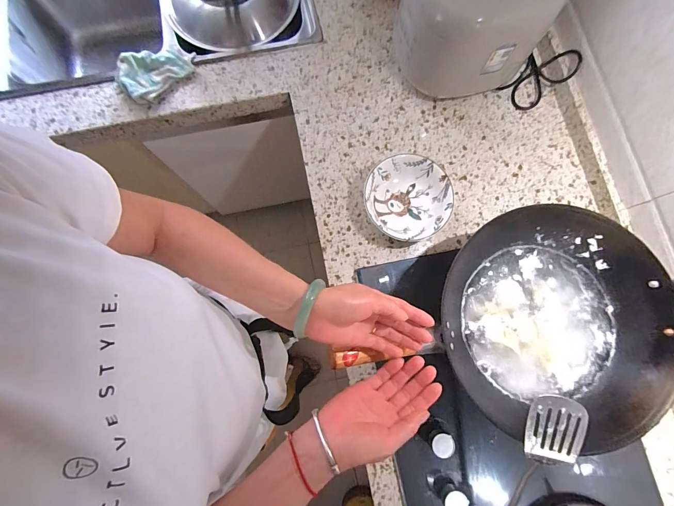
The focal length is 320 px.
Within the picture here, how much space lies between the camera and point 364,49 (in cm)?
72.3

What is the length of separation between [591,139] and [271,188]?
87.2 centimetres

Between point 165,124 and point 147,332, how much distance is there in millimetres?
645

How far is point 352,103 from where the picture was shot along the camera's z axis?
702 millimetres

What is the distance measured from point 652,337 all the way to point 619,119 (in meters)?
0.401

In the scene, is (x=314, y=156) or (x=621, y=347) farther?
(x=314, y=156)

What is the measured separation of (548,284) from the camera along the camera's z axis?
1.761 feet

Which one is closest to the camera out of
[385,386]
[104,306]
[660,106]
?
[104,306]

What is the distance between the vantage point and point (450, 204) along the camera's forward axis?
60.8 centimetres

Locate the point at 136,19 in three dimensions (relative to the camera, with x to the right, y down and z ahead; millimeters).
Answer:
(-564, -657, 892)

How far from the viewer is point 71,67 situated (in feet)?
2.933

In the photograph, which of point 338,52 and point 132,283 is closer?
point 132,283

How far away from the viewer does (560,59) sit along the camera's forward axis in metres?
0.677

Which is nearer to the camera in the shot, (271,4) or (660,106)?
(660,106)

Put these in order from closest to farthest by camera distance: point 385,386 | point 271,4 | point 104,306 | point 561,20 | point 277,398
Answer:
point 104,306 → point 385,386 → point 277,398 → point 561,20 → point 271,4

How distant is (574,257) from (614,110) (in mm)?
311

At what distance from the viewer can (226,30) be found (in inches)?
29.58

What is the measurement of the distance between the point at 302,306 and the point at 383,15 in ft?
2.471

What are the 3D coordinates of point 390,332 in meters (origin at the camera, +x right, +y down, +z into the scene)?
(0.067, 0.100, 0.399)

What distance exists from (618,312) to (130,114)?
39.33 inches

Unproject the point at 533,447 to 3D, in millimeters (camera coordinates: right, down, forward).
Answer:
(269, 266, 434)

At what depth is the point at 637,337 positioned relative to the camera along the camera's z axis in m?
0.496

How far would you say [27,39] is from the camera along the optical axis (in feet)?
2.557
